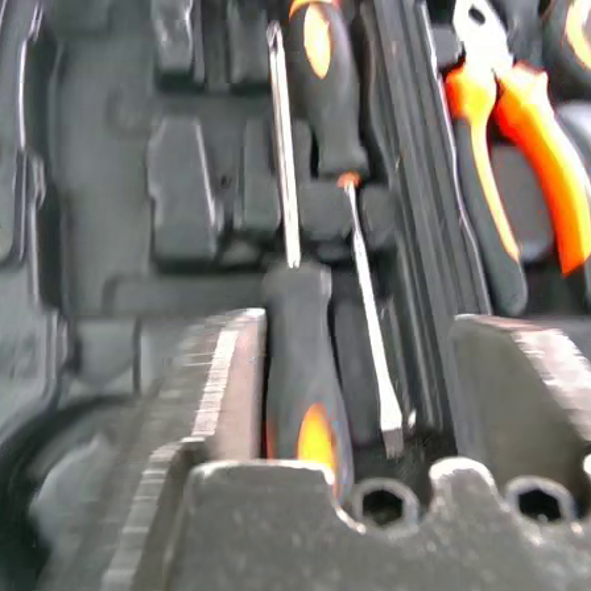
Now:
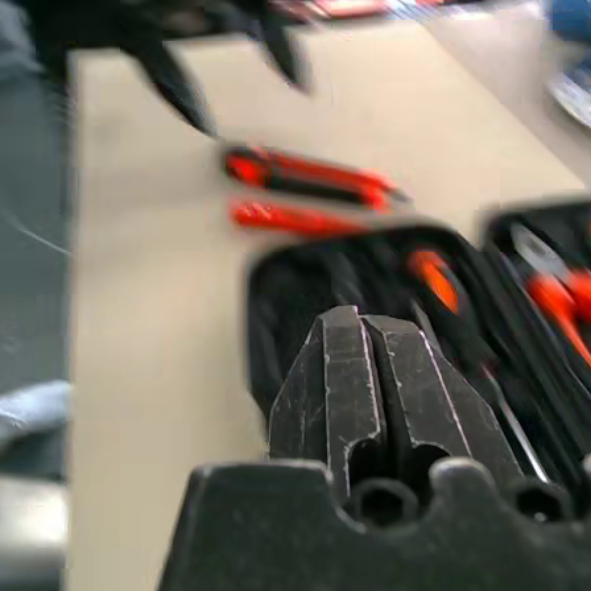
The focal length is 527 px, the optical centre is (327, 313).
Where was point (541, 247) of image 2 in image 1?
[485, 15]
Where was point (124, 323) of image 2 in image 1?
out of view
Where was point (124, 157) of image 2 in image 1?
out of view
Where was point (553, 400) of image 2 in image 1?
[421, 238]
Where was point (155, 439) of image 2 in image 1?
out of view
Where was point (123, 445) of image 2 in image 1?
out of view
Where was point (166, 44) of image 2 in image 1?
out of view
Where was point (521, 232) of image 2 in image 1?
out of view
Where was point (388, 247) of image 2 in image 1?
out of view
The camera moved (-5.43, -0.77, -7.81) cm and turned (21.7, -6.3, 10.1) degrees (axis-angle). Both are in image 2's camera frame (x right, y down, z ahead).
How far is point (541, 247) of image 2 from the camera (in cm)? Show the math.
Same point in image 1: (485, 15)
Lens distortion: small
Corrected for the turn = (485, 15) rotated by (-21.7, 6.3, -10.1) degrees = (492, 210)
Parallax in x = 492 - 541 = -49 px
Pixels from centre = 492 - 327 = 165 px
Depth = (focal length · move right - pixels from centre · move ahead) / parallax = (527 · (-5.43) - 165 · (-7.81)) / (-49) = (-2861.61 - (-1288.65)) / (-49) = -1572.96 / (-49) = 32.1 cm
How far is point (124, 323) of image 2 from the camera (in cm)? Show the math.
Same point in image 1: out of view, so can't triangulate
Estimated depth ≈ 31.8 cm
